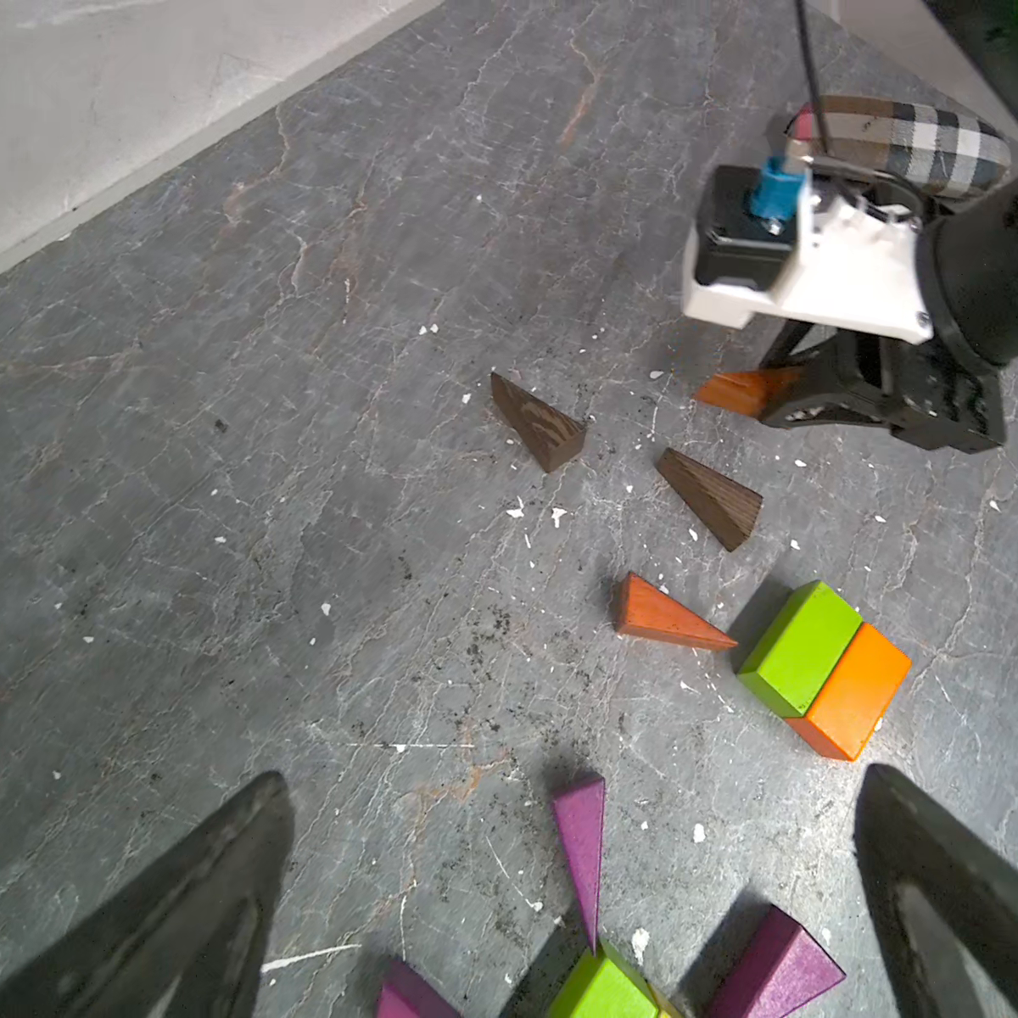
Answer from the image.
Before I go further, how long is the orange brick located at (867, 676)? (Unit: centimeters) 6.4 centimeters
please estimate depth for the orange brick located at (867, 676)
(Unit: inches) 11.2 inches
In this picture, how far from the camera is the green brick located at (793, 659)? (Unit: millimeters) 284 millimeters
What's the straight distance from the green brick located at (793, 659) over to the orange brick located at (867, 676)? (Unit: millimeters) 38 millimeters
